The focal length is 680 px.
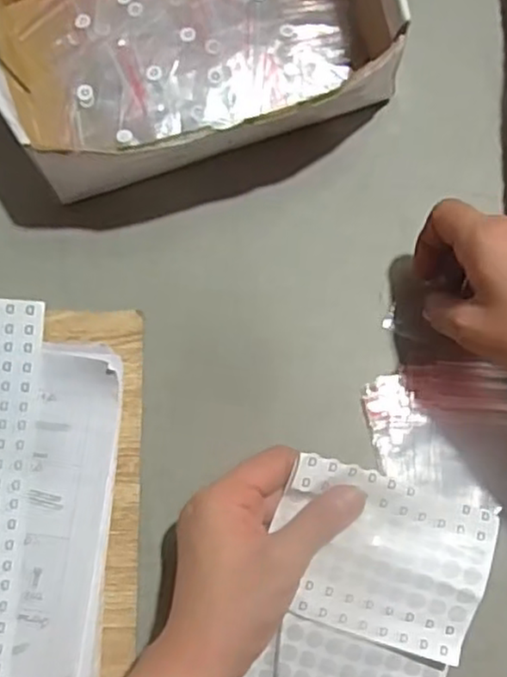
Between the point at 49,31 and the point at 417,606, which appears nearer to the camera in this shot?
the point at 417,606

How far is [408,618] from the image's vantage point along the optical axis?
36.9 cm

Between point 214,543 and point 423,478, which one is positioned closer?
point 214,543

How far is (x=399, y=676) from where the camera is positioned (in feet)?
1.226

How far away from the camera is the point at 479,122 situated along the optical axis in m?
0.468

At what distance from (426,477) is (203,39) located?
31.7 cm

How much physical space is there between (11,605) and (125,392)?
14.0 cm

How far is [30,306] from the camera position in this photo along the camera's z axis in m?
0.421

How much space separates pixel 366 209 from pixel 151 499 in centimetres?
22.9

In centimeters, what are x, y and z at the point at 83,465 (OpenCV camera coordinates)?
(-10.0, 7.6, 40.0)

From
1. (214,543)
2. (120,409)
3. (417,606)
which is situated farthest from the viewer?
(120,409)

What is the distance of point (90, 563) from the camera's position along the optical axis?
390 mm

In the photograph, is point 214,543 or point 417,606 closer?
point 214,543

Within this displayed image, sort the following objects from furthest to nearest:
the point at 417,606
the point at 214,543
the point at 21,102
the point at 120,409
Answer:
1. the point at 21,102
2. the point at 120,409
3. the point at 417,606
4. the point at 214,543

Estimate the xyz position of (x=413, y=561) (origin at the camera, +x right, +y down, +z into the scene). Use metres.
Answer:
(0.090, 0.126, 0.371)

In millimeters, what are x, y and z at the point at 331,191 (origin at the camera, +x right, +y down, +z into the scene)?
(51, -93, 450)

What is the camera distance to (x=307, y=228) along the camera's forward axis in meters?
0.446

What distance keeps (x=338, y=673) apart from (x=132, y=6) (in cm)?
44.2

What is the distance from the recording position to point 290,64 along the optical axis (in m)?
0.468

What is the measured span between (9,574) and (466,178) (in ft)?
1.242

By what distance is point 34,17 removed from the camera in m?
0.482

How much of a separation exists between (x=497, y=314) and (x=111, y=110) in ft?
0.925

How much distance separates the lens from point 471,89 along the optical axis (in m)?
0.475
